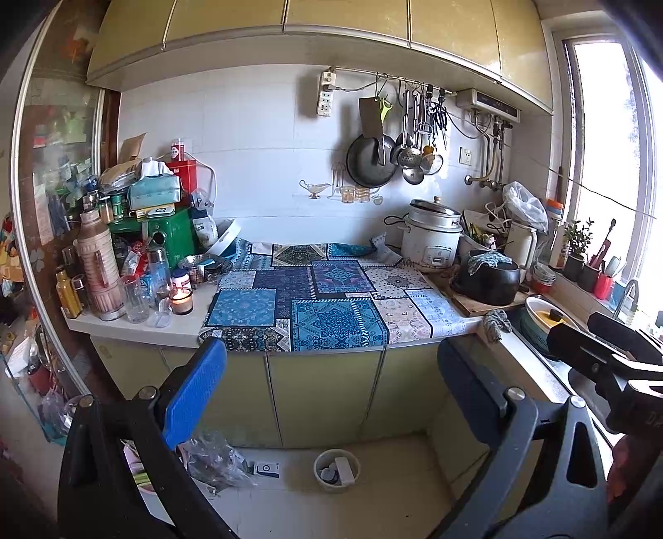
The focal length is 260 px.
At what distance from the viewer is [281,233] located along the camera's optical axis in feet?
3.568

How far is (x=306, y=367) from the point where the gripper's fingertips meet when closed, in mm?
618

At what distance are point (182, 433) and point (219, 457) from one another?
101.6 cm

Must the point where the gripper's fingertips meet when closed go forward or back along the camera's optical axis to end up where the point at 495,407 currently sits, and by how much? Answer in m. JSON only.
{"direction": "back", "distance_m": 0.067}

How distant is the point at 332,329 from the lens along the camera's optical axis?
2.147ft

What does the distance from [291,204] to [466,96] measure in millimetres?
946

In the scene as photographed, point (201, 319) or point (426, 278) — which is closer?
point (201, 319)

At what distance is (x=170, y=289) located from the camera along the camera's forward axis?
654 millimetres

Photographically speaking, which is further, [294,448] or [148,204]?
[294,448]

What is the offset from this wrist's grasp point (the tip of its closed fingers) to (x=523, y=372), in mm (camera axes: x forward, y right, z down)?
(355, 502, 241)

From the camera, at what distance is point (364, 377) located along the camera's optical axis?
744 millimetres

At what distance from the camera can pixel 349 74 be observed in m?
0.819

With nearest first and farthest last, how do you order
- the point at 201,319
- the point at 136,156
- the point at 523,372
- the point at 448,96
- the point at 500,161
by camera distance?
the point at 523,372
the point at 201,319
the point at 136,156
the point at 448,96
the point at 500,161

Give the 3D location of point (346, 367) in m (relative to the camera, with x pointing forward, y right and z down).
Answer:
(0.710, 0.040, 0.292)

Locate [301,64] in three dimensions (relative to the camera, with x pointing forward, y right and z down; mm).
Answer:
(780, -126, -818)

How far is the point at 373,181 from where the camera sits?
1002 mm

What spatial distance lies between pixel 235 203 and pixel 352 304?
2.132 ft

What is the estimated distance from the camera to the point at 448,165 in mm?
1062

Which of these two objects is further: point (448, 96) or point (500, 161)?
point (500, 161)

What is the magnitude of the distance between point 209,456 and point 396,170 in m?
1.434

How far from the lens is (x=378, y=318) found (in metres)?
0.709

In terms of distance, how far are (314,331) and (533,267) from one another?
99.3 cm

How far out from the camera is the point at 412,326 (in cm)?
68.3

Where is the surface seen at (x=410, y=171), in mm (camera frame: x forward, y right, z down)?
(997, 332, -407)

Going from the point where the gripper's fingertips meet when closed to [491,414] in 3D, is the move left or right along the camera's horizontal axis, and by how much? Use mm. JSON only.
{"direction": "right", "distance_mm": 55}

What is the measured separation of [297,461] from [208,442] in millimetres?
401

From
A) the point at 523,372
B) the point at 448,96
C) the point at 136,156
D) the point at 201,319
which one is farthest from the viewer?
the point at 448,96
